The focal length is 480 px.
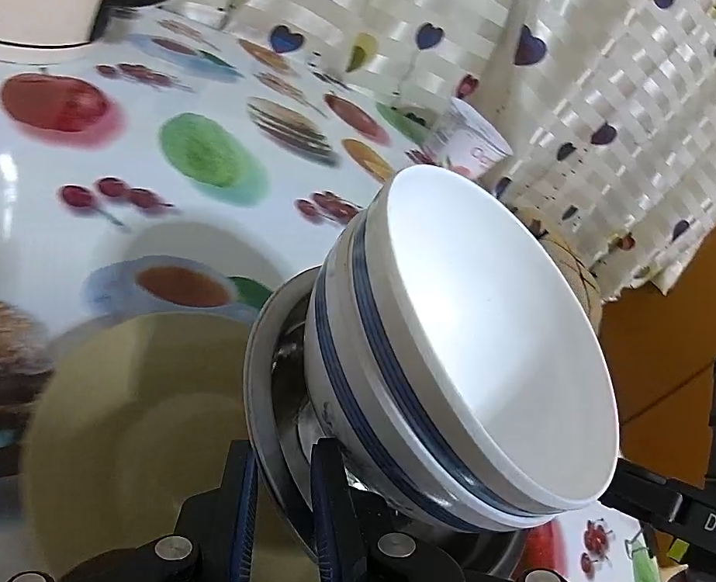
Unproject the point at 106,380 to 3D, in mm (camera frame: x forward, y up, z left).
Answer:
(148, -31, 87)

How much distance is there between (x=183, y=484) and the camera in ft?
0.476

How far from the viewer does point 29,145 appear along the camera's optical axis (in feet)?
0.739

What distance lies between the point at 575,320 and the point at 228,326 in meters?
0.143

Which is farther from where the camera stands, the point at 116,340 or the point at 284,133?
the point at 284,133

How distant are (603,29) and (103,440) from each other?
73.6 centimetres

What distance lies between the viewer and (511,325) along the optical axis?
17.4 cm

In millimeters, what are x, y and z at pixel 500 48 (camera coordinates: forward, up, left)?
(652, 375, -233)

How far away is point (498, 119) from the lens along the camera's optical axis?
70.2 centimetres

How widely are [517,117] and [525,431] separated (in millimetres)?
629

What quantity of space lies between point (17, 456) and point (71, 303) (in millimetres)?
78

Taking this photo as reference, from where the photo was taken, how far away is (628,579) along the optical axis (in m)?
0.337

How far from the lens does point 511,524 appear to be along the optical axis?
4.31 inches

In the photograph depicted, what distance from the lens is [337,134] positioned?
49.7 cm

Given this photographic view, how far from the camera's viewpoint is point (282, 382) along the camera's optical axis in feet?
0.443

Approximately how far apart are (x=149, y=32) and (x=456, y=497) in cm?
50.9

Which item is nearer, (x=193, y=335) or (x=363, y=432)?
(x=363, y=432)

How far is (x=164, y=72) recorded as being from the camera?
375mm

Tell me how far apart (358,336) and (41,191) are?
0.210m

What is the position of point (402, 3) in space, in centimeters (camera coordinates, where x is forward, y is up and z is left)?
(56.2, 38.9, -7.5)

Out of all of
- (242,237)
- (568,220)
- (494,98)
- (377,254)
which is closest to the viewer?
(377,254)

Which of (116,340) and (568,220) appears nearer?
(116,340)

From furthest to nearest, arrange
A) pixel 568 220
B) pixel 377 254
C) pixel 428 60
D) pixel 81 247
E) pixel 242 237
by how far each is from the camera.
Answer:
pixel 568 220 → pixel 428 60 → pixel 242 237 → pixel 81 247 → pixel 377 254
